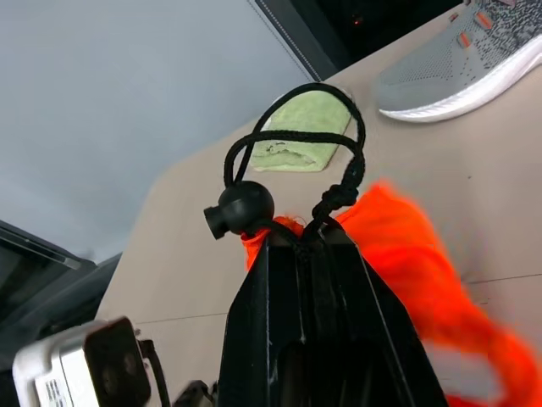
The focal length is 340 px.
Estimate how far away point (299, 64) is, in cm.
72.2
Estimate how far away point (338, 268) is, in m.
0.071
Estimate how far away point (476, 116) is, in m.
0.333
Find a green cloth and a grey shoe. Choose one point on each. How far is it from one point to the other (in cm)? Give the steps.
Green cloth: pixel (308, 112), depth ~ 46.5 cm
Grey shoe: pixel (457, 69), depth ~ 32.2 cm
Offset across the image ~ 12.8 cm
Depth offset = 46.5 - 32.2 = 14.3 cm
Distance = sqrt(offset across the image**2 + depth offset**2) = sqrt(12.8**2 + 14.3**2) = 19.2 cm
